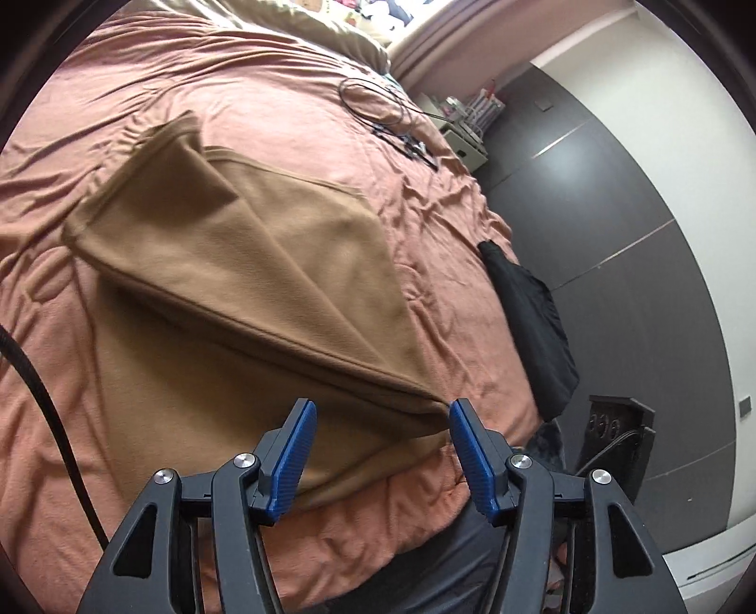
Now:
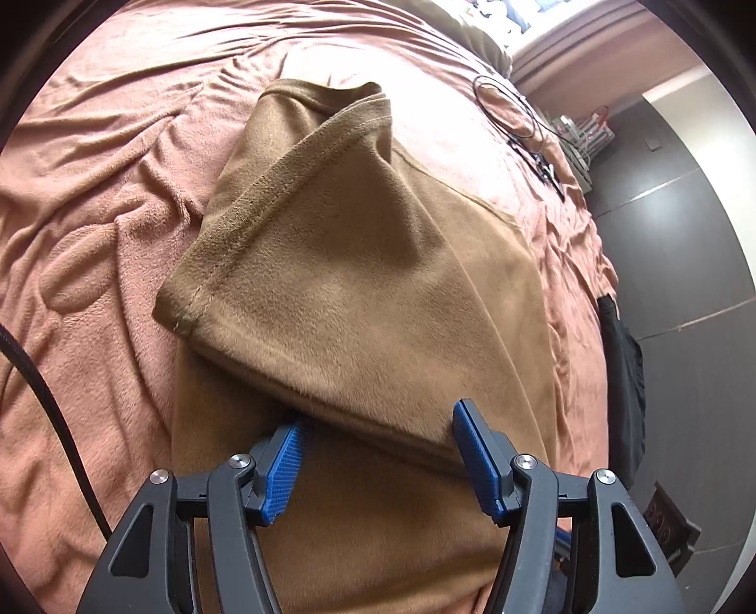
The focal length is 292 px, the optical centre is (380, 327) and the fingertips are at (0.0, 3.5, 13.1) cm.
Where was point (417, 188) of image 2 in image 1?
[260, 183]
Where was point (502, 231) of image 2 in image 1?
[342, 200]
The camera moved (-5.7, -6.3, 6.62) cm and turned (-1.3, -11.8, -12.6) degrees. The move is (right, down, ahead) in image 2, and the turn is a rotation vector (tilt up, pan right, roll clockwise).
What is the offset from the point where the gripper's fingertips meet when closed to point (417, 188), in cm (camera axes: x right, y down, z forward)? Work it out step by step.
Same point in image 1: (260, 183)
Lens distortion: too large to triangulate
Estimated depth ≈ 18.6 cm
Right of the camera ≈ 2.6 cm
Down from the camera ≈ -9.7 cm
Offset = (right, down, depth) − fingertips = (2.6, -9.7, 18.6) − (0.0, 3.5, 13.1) = (2.6, -13.2, 5.5) cm
Between the fingers? no
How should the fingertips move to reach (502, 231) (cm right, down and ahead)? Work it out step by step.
Same point in image 1: (342, 200)
Lens distortion: too large to triangulate
Estimated depth ≈ 23.4 cm
Right of the camera ≈ 10.9 cm
Down from the camera ≈ -8.6 cm
Offset = (right, down, depth) − fingertips = (10.9, -8.6, 23.4) − (0.0, 3.5, 13.1) = (10.9, -12.1, 10.3) cm
Between the fingers? no
